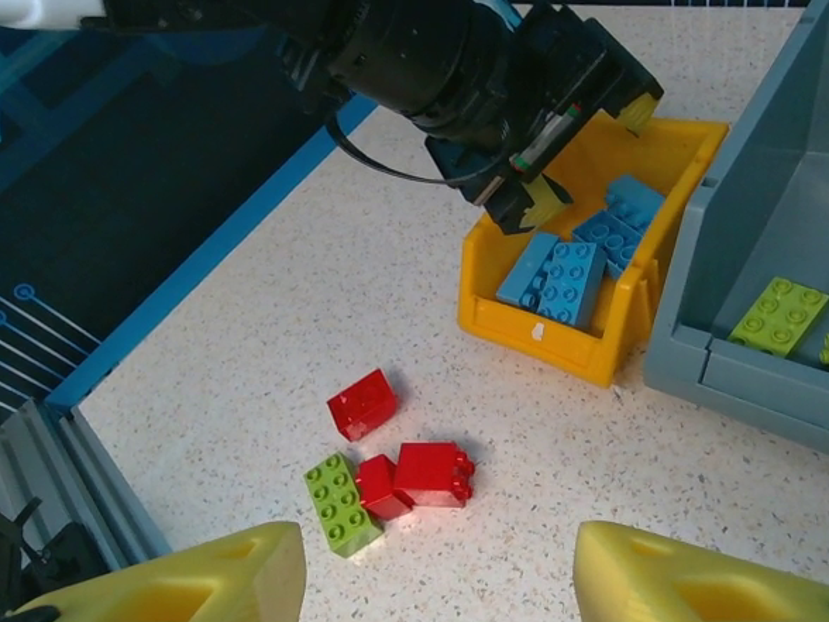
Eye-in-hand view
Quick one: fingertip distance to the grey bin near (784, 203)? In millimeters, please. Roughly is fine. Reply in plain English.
The grey bin near (784, 203) is 406 millimeters away.
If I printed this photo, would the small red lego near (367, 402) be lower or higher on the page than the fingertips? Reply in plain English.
In the photo, the small red lego near (367, 402) appears higher than the fingertips.
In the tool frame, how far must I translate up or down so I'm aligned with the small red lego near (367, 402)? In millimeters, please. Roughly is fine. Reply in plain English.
Shift 144 millimeters down.
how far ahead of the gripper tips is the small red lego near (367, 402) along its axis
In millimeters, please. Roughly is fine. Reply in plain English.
Roughly 274 millimeters.
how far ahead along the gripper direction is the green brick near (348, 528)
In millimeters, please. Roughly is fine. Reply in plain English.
The green brick near (348, 528): 197 millimeters.
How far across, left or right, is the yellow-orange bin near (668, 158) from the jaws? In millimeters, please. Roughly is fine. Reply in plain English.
Something like 163 millimeters to the right.
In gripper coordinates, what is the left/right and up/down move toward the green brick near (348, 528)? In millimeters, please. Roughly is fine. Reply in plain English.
Go 55 millimeters to the left and 191 millimeters down.
